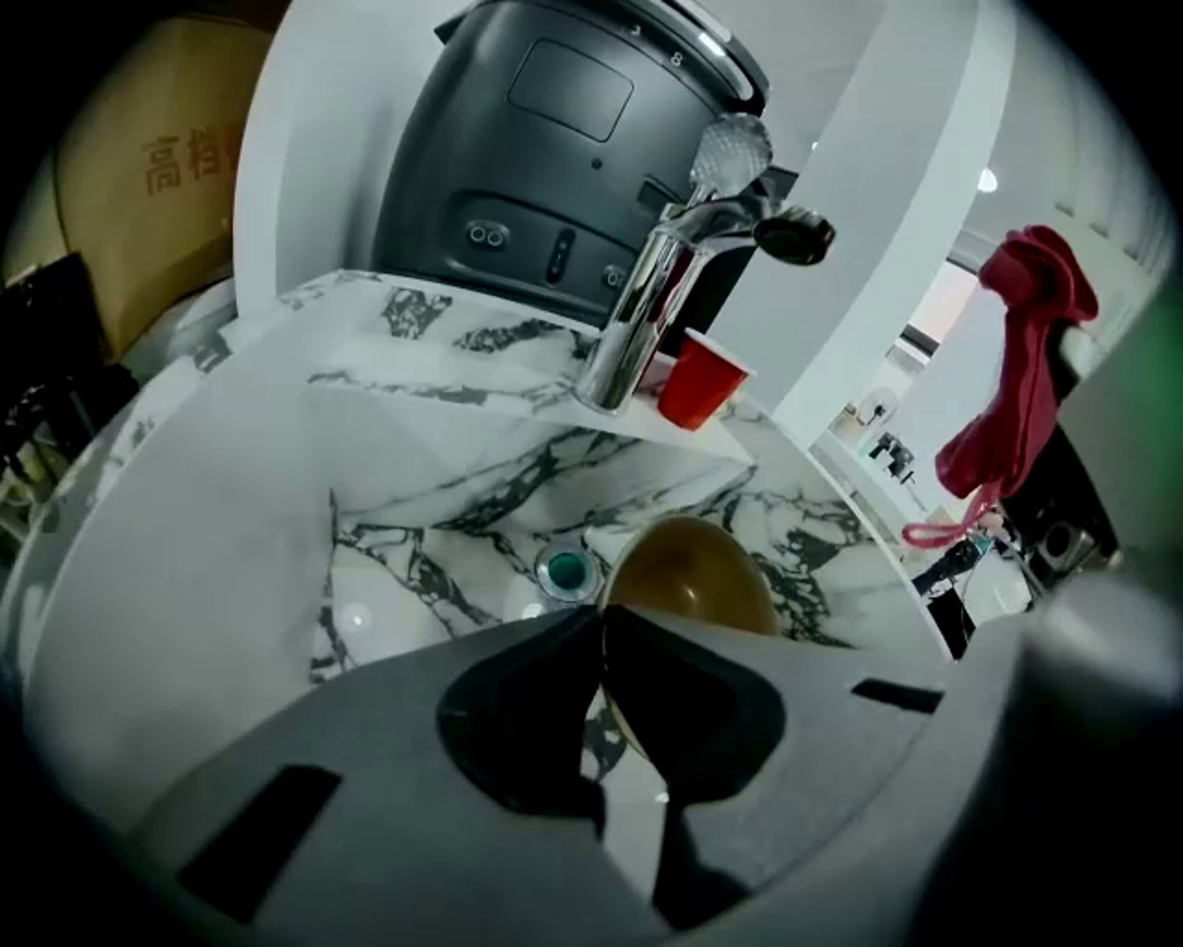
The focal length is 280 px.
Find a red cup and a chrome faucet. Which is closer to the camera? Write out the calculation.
Red cup: pixel (703, 385), depth ~ 22.3 cm
Chrome faucet: pixel (657, 278), depth ~ 15.4 cm
Depths: 15.4 < 22.3
Answer: chrome faucet
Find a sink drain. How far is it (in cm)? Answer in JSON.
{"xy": [566, 574], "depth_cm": 24.7}
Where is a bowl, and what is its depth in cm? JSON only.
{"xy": [695, 570], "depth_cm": 15.1}
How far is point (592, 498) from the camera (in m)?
0.246
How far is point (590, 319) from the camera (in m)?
0.480
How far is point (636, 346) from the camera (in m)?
0.187
